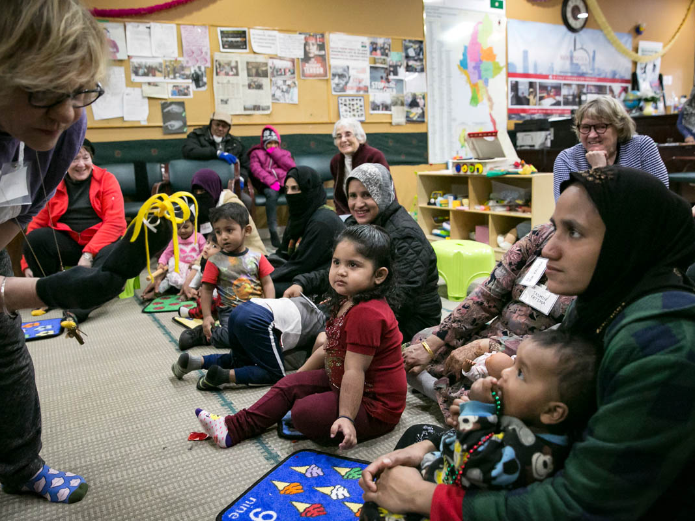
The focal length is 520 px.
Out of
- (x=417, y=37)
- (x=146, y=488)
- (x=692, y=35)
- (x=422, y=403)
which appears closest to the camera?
(x=146, y=488)

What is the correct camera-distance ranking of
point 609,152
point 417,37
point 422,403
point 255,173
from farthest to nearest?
point 417,37
point 255,173
point 609,152
point 422,403

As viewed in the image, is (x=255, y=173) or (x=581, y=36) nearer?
(x=255, y=173)

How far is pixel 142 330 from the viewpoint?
303 cm

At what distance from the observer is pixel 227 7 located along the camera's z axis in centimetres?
531

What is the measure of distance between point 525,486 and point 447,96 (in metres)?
6.33

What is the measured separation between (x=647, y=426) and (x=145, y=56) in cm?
540

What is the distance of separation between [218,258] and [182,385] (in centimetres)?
69

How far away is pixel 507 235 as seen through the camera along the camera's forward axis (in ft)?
14.6

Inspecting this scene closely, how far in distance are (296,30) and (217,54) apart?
3.06 ft

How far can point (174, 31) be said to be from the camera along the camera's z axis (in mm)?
5095

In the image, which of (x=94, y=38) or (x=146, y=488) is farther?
(x=146, y=488)

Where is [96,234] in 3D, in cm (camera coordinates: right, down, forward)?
(-168, -18, 346)

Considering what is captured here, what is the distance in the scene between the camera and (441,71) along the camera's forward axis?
6490 mm

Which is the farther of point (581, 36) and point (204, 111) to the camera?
point (581, 36)

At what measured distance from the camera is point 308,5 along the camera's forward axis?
18.6ft

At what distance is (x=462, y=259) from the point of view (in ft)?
11.1

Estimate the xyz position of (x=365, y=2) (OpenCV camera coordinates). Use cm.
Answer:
(21, -297, 594)

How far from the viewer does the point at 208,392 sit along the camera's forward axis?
2140 mm

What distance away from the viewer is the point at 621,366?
732 mm

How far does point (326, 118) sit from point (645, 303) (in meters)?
5.45

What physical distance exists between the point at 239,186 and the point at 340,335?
12.0 feet

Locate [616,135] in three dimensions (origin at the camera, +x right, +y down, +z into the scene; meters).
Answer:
(1.41, -0.66, 2.68)
